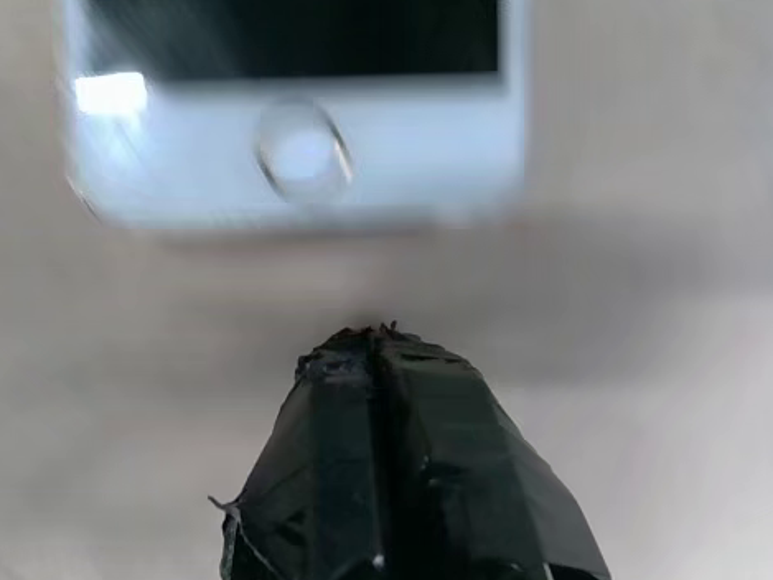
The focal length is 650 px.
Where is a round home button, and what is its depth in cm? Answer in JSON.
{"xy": [302, 152], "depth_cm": 8.5}
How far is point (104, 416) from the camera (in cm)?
10.2
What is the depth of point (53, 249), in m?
0.096
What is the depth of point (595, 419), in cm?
11.2
